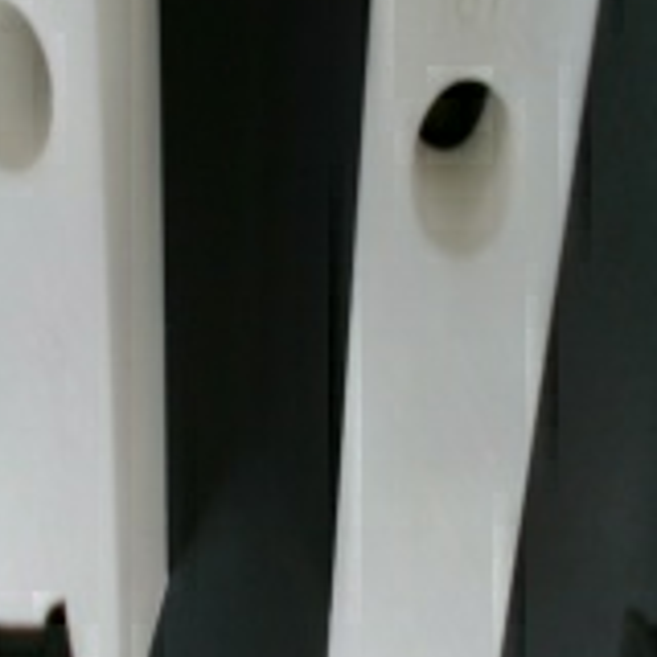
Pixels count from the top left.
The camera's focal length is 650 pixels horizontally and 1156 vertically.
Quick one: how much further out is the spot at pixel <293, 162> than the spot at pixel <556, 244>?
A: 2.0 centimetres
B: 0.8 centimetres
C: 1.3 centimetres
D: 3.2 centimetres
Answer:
D
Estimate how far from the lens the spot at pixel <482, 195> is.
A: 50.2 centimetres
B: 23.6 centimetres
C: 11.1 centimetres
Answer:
C
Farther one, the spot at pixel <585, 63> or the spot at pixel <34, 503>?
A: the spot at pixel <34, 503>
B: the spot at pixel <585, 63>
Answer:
A
